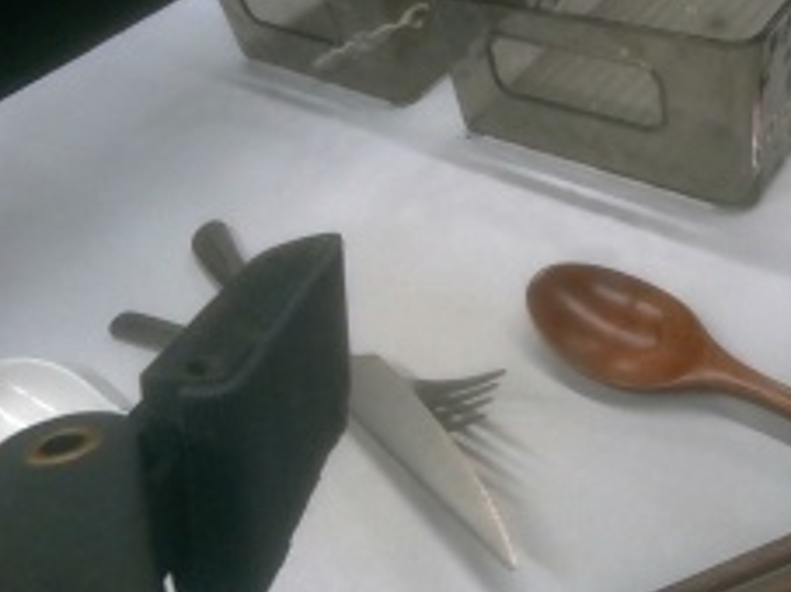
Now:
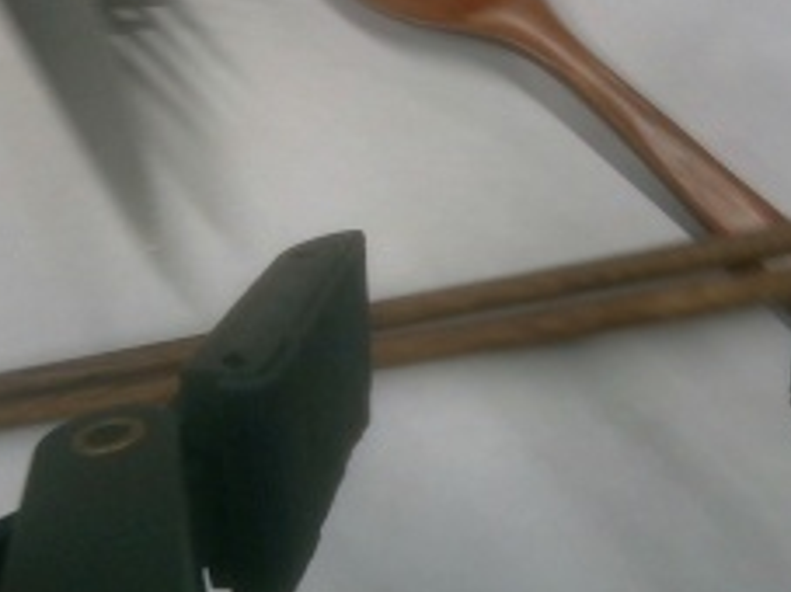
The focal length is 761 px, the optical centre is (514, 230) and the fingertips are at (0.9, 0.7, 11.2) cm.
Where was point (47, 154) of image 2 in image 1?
[402, 529]
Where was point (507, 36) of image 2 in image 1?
[710, 383]
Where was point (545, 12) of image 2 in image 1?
[731, 362]
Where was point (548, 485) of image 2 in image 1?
out of view
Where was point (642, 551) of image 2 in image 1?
out of view
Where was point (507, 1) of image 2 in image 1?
[703, 362]
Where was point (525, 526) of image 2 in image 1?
out of view
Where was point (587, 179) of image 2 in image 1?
out of view
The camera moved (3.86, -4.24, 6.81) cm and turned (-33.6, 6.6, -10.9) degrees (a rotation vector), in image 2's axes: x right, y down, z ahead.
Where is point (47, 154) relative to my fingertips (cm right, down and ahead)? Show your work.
In image 1: (402, 529)
Lens distortion: small
Without the rotation = (402, 529) rotated by (33.6, -6.6, 10.9) degrees = (304, 35)
Shift in x = 304 − 47 = 257 px
Pixels from centre = 304 − 514 = -210 px
Depth = (focal length × move right − pixels from centre × move ahead) ÷ shift = (761 × 3.86 − (-210) × 6.81) ÷ 257 = (2937.46 − (-1430.1)) ÷ 257 = 4367.56 ÷ 257 = 17.0 cm
Right of the camera ≈ -10.6 cm
Down from the camera ≈ -1.7 cm
From the fingertips = (right, down, depth) − fingertips = (-10.6, -1.7, 17.0) − (0.9, 0.7, 11.2) = (-11.5, -2.4, 5.8) cm
Is that point where the fingertips would close? no
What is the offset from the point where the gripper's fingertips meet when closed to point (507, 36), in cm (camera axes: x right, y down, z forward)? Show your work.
In image 1: (710, 383)
Lens distortion: small
Without the rotation = (710, 383) rotated by (33.6, -6.6, 10.9) degrees = (635, -49)
Shift in x = 635 − 507 = 128 px
Pixels from centre = 635 − 514 = 121 px
Depth = (focal length × move right − pixels from centre × move ahead) ÷ shift = (761 × 3.86 − 121 × 6.81) ÷ 128 = (2937.46 − 824.01) ÷ 128 = 2113.45 ÷ 128 = 16.5 cm
Right of the camera = (x − centre x) × depth ÷ focal length = (507 − 514) × 16.5 ÷ 761 = -0.2 cm
Down from the camera = (y − centre y) × depth ÷ focal length = (36 − 230) × 16.5 ÷ 761 = -4.2 cm
From the fingertips = (right, down, depth) − fingertips = (-0.2, -4.2, 16.5) − (0.9, 0.7, 11.2) = (-1.1, -4.9, 5.3) cm
Is that point where the fingertips would close? no
